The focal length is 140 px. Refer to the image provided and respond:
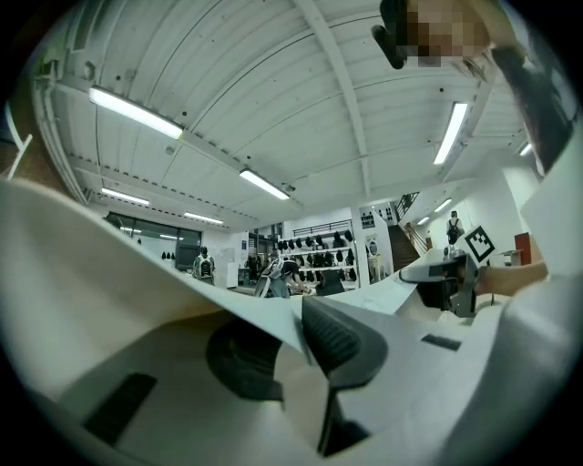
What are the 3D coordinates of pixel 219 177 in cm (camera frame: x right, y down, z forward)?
(-146.4, -110.5, 252.4)

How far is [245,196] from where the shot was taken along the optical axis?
3350mm

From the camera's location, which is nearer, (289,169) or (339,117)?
(339,117)

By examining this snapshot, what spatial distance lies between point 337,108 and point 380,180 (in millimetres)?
2164

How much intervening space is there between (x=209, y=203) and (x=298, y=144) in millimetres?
3006

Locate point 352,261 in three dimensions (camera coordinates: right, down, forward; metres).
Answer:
(1.315, 0.645, 2.756)

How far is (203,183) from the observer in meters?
2.607

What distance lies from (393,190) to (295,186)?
2507mm

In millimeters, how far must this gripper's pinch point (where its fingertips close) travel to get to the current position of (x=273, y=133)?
2142

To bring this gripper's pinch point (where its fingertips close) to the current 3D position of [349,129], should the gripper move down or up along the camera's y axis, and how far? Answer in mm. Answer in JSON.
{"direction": "up", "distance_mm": 1506}

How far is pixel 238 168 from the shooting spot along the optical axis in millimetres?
2123

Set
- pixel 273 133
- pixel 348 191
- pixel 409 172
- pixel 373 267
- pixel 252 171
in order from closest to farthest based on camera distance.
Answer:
pixel 273 133 < pixel 252 171 < pixel 409 172 < pixel 348 191 < pixel 373 267

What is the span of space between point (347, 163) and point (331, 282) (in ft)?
6.541

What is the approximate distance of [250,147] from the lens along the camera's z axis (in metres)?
1.890

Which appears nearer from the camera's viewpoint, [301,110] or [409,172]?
[301,110]

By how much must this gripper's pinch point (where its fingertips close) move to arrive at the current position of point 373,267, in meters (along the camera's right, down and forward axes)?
(3.168, 1.319, 4.631)

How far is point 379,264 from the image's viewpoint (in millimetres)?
4557

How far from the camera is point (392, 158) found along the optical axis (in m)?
2.066

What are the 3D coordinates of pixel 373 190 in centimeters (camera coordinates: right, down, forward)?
(214.5, -107.0, 318.2)

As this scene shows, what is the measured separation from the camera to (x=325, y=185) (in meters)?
3.067

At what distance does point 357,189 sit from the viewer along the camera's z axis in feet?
10.664

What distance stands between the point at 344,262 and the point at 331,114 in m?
2.721

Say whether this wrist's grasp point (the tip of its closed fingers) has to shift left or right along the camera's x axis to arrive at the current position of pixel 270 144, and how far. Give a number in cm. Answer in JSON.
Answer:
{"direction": "left", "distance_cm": 33.2}

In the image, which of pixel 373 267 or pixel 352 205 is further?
pixel 373 267

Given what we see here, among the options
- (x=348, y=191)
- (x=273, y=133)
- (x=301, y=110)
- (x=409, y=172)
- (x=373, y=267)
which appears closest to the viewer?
(x=301, y=110)

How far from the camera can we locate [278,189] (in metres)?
2.519

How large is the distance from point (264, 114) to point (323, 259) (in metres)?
2.958
